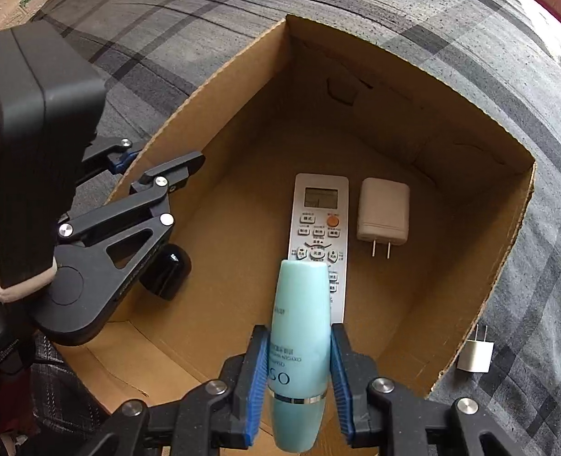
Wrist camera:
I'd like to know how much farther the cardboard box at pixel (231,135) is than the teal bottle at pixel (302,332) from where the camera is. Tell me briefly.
By about 0.133 m.
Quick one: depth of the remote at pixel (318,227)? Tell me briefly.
Its depth is about 0.227 m.
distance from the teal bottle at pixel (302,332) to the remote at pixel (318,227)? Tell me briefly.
Around 0.138 m, point to point.
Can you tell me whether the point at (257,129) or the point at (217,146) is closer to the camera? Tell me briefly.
The point at (217,146) sits closer.
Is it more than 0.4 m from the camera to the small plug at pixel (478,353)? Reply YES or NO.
NO
